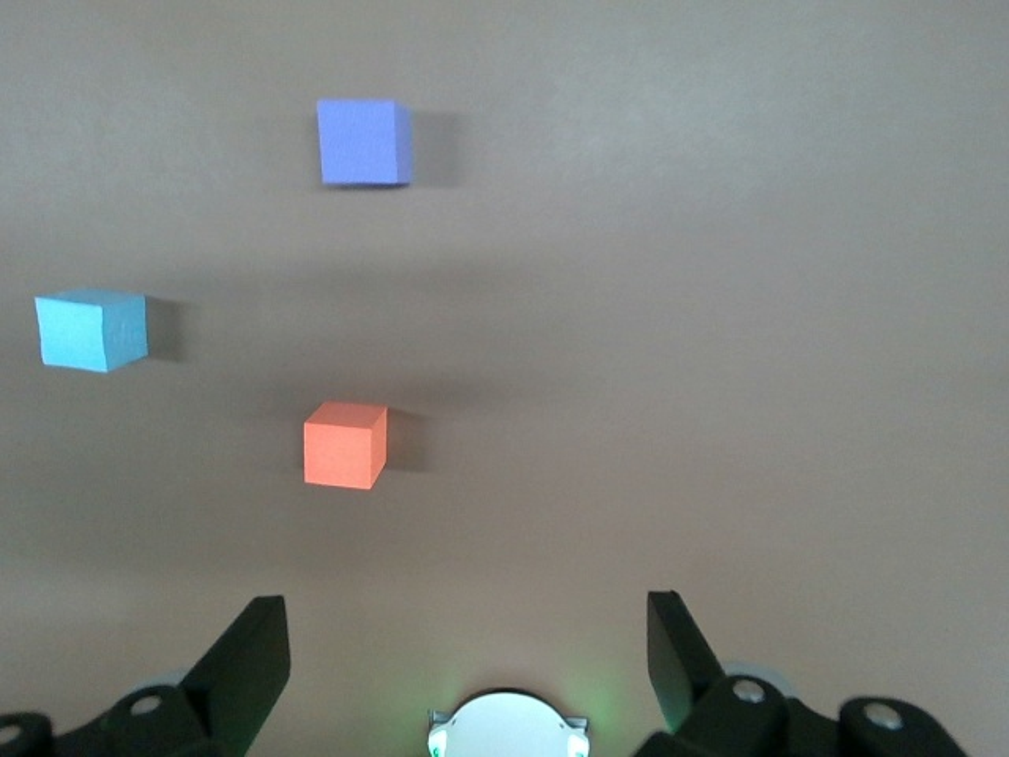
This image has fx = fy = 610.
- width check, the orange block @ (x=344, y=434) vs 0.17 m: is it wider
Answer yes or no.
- No
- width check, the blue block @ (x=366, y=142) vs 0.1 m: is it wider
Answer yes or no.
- No
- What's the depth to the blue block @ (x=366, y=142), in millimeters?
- 464 mm
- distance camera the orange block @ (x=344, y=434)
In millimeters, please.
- 550 mm
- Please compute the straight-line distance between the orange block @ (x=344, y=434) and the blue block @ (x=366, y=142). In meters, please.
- 0.25 m
